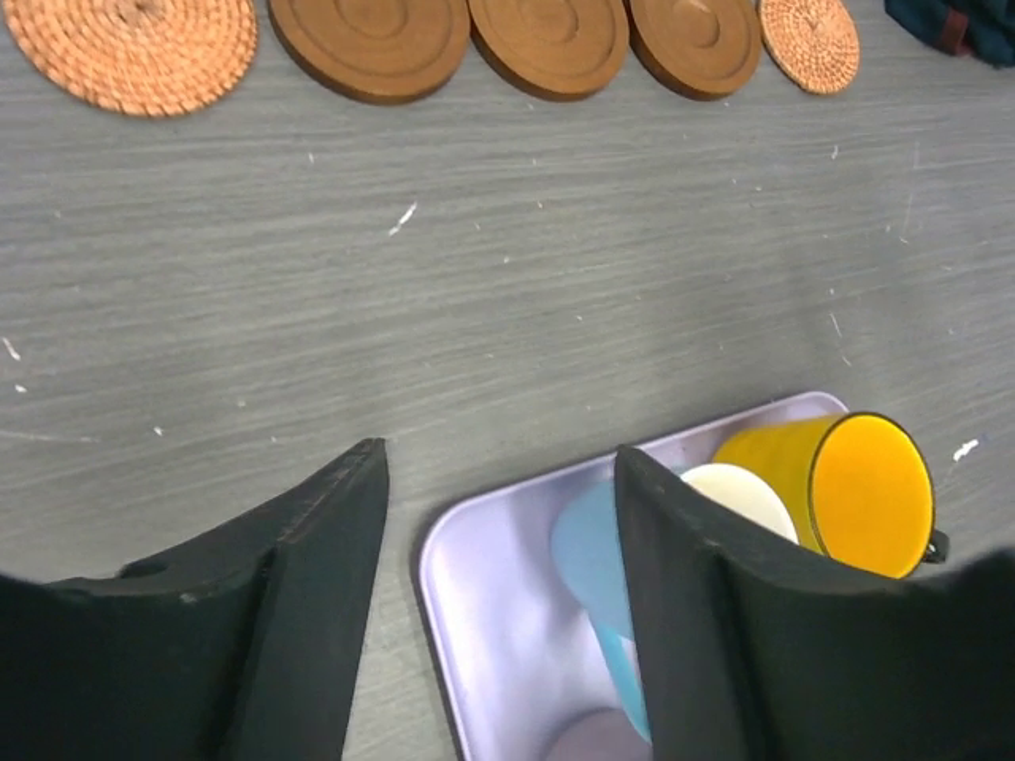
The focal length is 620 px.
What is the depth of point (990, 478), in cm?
47.4
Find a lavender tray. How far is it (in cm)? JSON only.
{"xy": [516, 650], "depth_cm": 31.7}
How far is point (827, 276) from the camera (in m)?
0.443
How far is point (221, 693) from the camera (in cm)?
6.2
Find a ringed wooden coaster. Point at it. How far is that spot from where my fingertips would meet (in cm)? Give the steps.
Where the fingertips would meet: at (498, 453), depth ≈ 14.9 cm
Ringed wooden coaster: at (378, 51), depth ≈ 33.3 cm
Ahead = object depth - fingertip depth = 33.3 - 14.9 = 18.4 cm
Right of the fingertips ≈ -6.8 cm
Down from the fingertips ≈ -19.6 cm
Total distance = √(ahead² + right² + down²) = √(18.4² + (-6.8)² + (-19.6)²) = 27.7 cm
